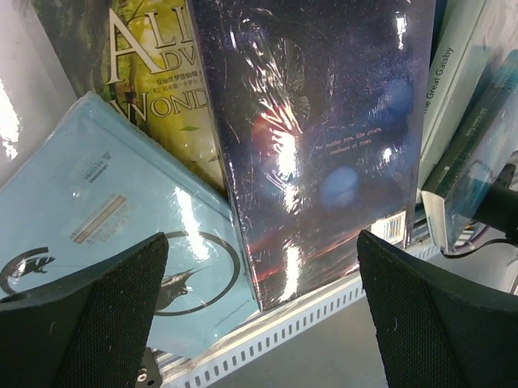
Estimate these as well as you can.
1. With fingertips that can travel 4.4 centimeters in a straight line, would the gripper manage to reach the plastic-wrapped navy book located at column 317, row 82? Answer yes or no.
No
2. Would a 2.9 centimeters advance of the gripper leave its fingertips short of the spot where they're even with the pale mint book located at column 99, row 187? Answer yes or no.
Yes
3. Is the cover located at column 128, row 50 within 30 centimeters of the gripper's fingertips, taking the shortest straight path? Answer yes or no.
Yes
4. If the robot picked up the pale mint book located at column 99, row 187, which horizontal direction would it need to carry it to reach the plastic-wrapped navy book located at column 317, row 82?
Right
